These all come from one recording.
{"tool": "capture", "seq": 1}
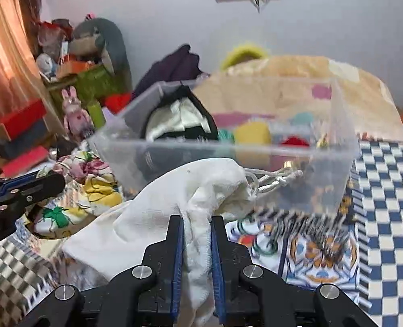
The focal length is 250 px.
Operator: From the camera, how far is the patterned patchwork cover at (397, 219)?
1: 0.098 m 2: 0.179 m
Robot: 2
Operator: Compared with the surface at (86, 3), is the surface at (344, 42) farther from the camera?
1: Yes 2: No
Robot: 2
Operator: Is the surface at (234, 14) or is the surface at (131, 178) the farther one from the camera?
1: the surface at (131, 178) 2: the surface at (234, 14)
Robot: 2
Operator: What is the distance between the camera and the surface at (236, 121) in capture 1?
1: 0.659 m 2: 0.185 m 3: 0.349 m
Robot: 3
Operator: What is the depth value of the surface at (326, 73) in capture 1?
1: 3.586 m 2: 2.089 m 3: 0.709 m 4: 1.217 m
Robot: 3
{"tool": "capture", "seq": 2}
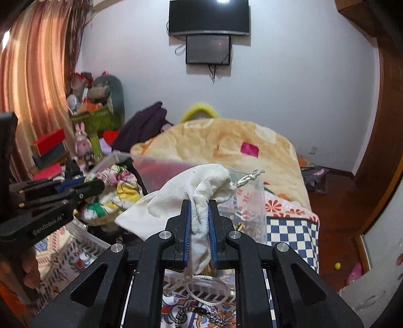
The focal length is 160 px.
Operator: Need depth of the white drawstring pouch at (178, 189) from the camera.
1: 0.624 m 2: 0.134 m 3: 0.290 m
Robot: 2
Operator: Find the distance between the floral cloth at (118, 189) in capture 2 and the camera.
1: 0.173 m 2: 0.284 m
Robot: 1
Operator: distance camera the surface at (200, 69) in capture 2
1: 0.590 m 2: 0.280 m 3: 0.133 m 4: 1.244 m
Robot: 4
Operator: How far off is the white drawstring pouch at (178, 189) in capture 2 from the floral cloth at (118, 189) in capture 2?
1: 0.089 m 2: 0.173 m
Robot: 1
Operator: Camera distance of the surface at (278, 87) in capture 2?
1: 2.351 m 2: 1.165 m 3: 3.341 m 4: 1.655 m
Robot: 2
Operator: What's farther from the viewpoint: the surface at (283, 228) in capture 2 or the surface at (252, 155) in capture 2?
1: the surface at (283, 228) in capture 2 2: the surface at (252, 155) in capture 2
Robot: 2
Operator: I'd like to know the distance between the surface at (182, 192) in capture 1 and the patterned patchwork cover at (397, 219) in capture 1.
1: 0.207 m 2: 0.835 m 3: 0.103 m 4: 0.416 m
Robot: 1
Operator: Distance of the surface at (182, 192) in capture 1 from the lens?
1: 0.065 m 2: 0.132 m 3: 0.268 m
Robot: 2
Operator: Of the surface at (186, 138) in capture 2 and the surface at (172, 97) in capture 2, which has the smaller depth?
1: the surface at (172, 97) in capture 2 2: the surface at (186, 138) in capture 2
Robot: 2
